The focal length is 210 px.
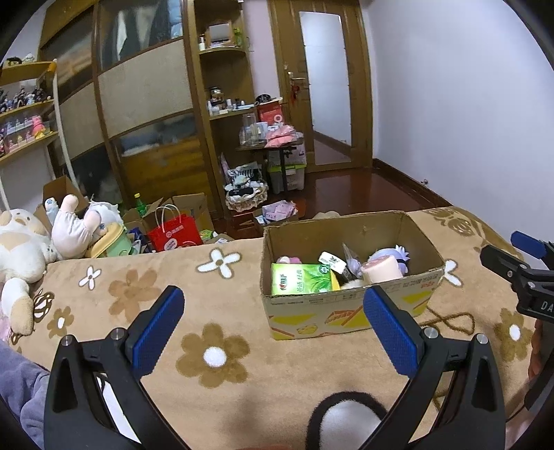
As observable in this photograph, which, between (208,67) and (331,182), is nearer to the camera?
(208,67)

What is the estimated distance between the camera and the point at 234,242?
19.26 inches

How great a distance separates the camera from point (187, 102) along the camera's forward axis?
102.4cm

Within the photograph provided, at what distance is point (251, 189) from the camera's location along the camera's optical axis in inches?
51.40

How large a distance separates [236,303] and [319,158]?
6.285ft

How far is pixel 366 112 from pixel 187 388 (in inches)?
89.61

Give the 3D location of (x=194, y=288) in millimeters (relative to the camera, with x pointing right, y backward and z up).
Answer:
(-155, -384, -121)

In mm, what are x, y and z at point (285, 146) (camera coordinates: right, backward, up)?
(69, -1205, 473)

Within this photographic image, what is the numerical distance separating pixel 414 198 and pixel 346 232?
1557 millimetres

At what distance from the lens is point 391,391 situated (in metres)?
0.180

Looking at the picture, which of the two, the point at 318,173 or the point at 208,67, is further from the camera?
the point at 318,173

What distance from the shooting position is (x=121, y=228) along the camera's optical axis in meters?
0.721

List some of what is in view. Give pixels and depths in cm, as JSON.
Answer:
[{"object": "tan flower-print blanket", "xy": [243, 304], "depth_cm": 34.3}]

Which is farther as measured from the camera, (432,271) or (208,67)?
(208,67)

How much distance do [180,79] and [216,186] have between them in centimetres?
73.2

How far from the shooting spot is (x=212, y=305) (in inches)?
13.62

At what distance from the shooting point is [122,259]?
0.482 metres

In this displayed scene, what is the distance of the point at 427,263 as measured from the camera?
25.7 cm
